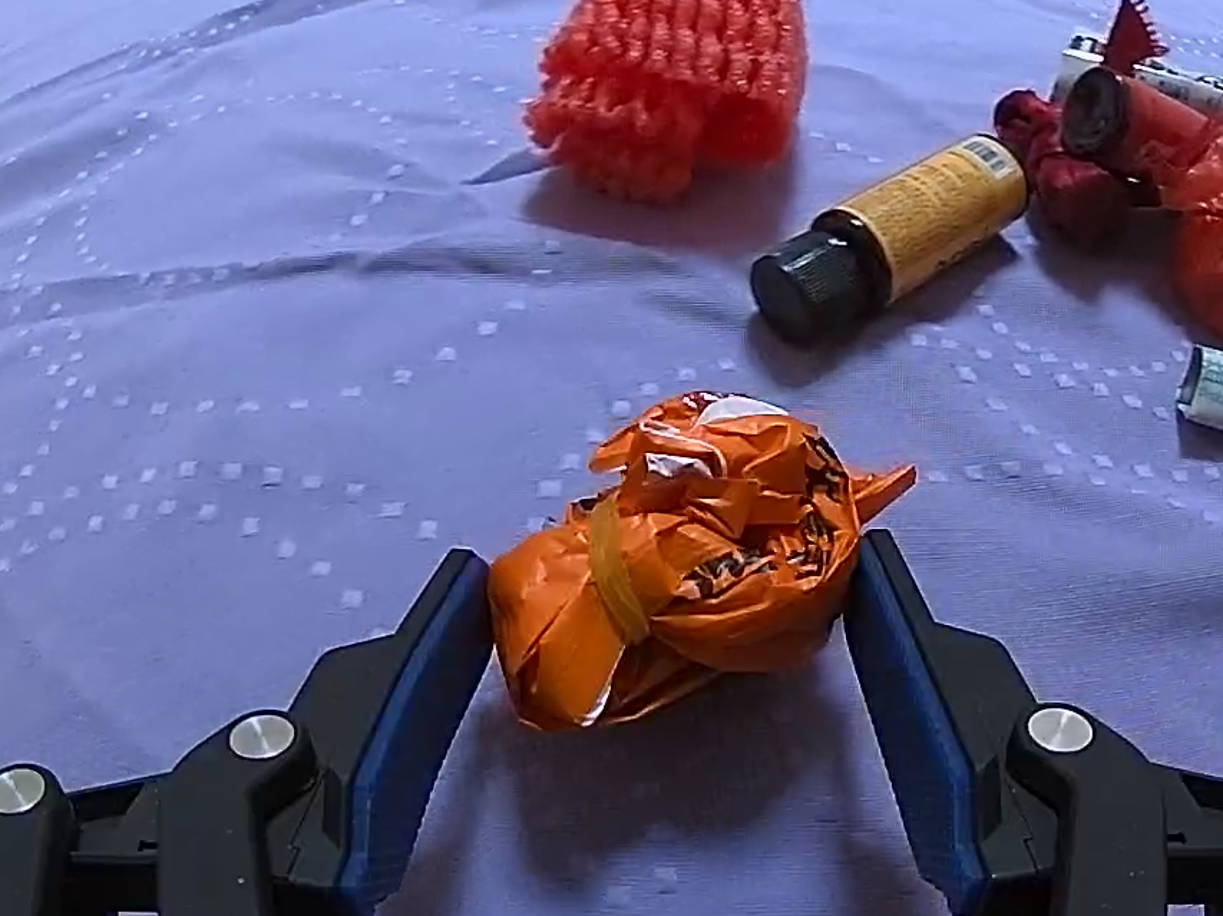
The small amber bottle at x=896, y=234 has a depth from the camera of 17.0 cm.
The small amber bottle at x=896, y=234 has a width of 2.2 cm.
